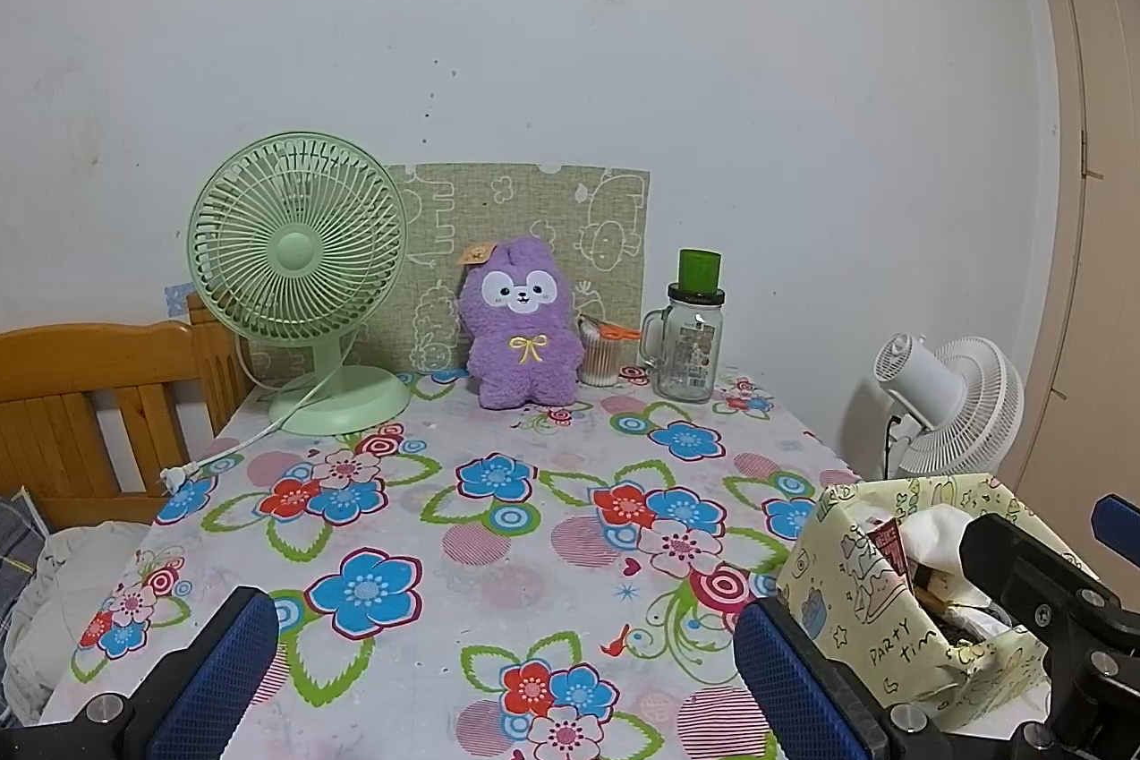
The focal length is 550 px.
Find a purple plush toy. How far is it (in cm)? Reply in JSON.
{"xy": [514, 303], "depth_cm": 63.9}
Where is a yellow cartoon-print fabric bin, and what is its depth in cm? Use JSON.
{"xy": [846, 594], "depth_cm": 26.9}
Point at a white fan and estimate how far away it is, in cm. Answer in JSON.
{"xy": [961, 393], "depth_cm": 66.0}
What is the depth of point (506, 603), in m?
0.368
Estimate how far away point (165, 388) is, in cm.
70.4
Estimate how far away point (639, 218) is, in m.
0.706
